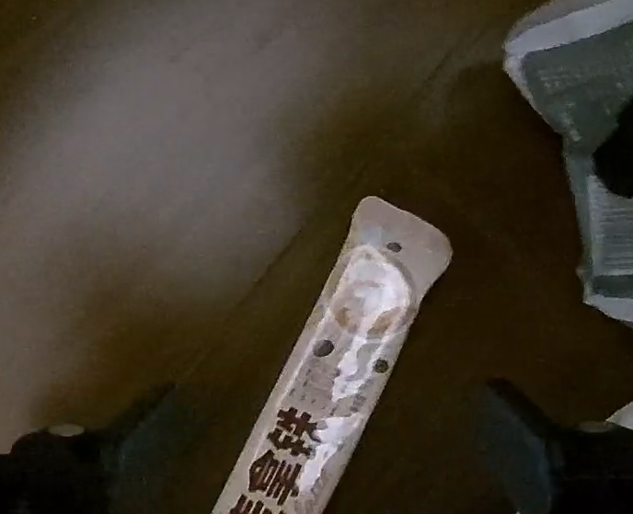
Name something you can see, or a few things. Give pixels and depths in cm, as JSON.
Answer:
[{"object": "stiffer sachet", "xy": [331, 382], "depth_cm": 19.8}]

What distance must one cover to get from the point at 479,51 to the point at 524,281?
79mm

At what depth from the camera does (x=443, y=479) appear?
0.204 m

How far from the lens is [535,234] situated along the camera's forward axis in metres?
0.220

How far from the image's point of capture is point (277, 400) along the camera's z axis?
0.194m

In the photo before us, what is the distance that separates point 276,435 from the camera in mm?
193

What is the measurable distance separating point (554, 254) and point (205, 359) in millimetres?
118

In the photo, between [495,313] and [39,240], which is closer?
[39,240]

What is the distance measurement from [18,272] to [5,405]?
0.123ft

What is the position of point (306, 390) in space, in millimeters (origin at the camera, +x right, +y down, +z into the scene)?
(-3, 38, 196)

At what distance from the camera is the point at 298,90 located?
206 mm

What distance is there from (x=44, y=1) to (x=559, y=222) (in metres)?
0.182

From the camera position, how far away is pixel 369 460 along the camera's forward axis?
199mm

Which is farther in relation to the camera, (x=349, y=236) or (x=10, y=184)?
(x=349, y=236)

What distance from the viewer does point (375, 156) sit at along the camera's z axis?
0.210 m

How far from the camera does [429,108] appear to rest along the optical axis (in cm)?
21.6

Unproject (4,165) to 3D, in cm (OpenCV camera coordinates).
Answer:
(-8.9, -2.6, 18.2)

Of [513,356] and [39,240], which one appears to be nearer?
[39,240]
